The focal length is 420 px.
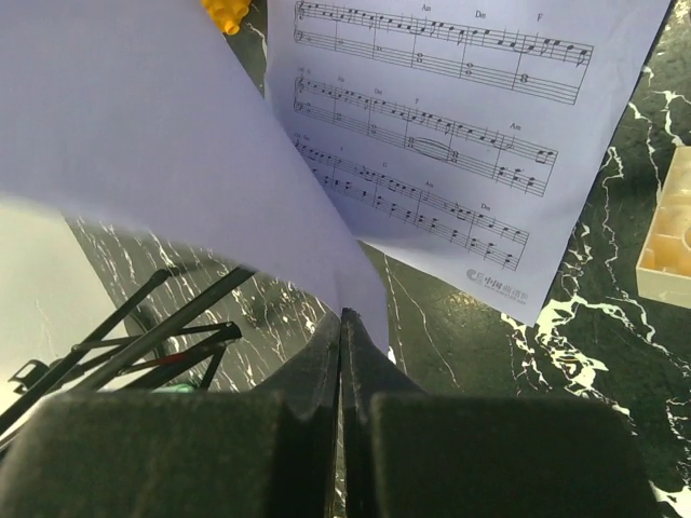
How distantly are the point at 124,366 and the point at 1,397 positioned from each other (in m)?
0.67

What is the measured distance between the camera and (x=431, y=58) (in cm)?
20.3

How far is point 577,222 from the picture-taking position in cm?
18.9

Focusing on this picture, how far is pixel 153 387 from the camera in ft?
1.33

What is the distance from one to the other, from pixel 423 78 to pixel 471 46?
2.8cm

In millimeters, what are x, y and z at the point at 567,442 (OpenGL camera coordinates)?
(16, -13, -31)

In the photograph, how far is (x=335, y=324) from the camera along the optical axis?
126mm

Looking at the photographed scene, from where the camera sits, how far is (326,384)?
8.2 centimetres

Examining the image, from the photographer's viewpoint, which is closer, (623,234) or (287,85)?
(623,234)

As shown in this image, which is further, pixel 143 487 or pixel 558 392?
pixel 558 392

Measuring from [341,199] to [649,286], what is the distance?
18.2 centimetres

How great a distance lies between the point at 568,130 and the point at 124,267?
70.6 centimetres

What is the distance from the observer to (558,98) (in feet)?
0.57

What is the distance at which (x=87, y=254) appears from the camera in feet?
2.77

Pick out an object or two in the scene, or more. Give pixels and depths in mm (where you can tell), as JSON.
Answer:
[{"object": "paper", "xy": [163, 141]}, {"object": "cream block", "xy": [669, 239], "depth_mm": 143}]

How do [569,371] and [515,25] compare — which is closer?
[515,25]

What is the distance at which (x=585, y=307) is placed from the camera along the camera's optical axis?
0.663 ft

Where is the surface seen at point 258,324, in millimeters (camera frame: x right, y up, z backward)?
(-93, -65, -449)
